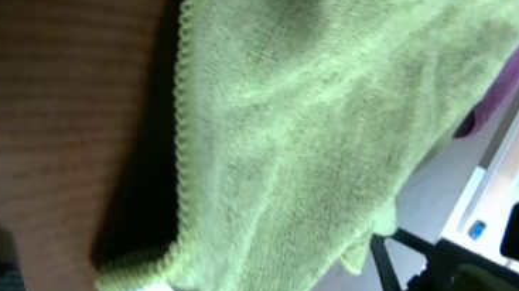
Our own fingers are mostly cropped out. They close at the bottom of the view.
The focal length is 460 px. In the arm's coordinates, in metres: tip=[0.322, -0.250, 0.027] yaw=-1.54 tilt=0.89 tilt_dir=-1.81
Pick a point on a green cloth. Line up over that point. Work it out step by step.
Green cloth: at (355, 10)
Going straight down, the gripper lands at: (107, 196)
Offset right in the image ≈ 0.087 m
Offset up in the image ≈ 0.025 m
Image right, in the arm's axes = (cos(yaw), sin(yaw)) = (cos(-1.54), sin(-1.54)) = (0.031, -1.000)
Image up, in the arm's axes = (-sin(yaw), cos(yaw)) = (1.000, 0.031)
Move = offset right × image right + offset up × image up = 0.087 × (0.031, -1.000) + 0.025 × (1.000, 0.031) = (0.028, -0.086) m
Goal = tip + move = (0.322, -0.250) + (0.028, -0.086) = (0.350, -0.336) m
Distance to move = √(0.028² + (-0.086)²) = 0.090 m
Already lined up (within 0.02 m)? 0.090 ≥ 0.02, so no
